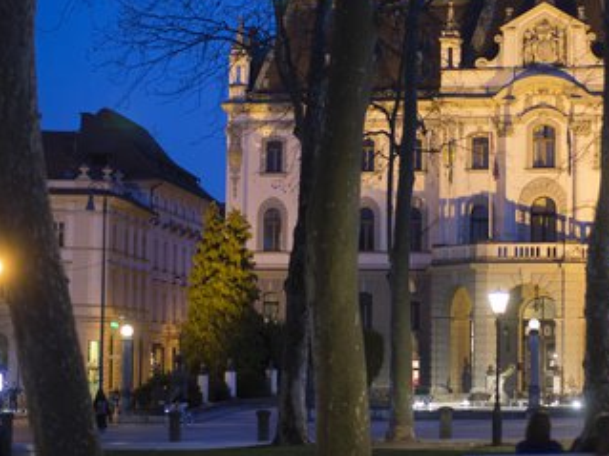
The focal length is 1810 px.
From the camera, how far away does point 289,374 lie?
36.4 m

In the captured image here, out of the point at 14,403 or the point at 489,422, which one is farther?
the point at 14,403

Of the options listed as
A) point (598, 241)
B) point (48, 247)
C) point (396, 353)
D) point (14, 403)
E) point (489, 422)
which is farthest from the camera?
point (14, 403)

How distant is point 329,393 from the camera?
20449 mm

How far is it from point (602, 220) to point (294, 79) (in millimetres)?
10279

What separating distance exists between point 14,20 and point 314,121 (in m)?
19.2

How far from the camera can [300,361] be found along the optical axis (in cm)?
3638

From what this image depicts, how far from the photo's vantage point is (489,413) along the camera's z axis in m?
61.1

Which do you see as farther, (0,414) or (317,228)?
(0,414)

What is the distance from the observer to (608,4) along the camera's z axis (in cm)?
2852

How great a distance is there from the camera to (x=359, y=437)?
20699 millimetres

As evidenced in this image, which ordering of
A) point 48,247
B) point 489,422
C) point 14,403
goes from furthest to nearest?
point 14,403
point 489,422
point 48,247

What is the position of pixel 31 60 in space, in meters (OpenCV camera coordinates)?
(-2.38, -1.47, 15.91)

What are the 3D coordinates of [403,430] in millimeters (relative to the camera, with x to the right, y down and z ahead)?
(2109, 4292, 38477)

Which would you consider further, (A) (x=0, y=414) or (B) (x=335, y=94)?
(A) (x=0, y=414)

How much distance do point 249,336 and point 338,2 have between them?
197 ft

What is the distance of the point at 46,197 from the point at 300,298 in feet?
69.4

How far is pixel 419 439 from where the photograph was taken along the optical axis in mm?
41318

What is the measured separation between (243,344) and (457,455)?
47.4m

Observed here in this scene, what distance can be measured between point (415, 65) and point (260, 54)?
4.24m

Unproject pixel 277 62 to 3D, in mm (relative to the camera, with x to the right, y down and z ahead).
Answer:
(-553, -3428, 37309)

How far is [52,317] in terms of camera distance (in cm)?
1570

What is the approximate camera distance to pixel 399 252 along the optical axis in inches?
1482
